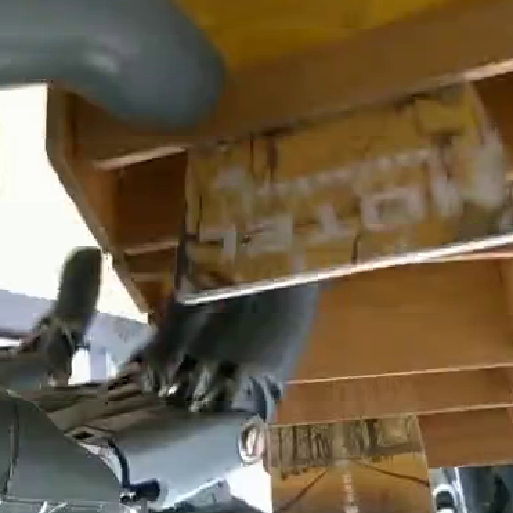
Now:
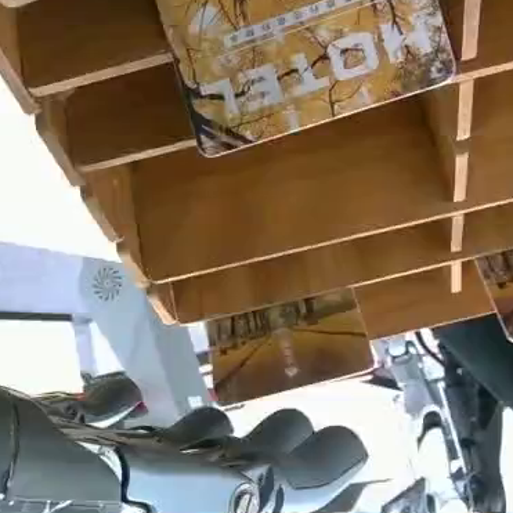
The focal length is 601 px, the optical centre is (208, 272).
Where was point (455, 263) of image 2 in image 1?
out of view
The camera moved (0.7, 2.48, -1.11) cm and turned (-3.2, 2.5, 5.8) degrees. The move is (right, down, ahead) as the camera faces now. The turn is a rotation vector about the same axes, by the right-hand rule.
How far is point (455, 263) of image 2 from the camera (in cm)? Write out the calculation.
Same point in image 1: out of view, so can't triangulate
Depth: about 19.7 cm
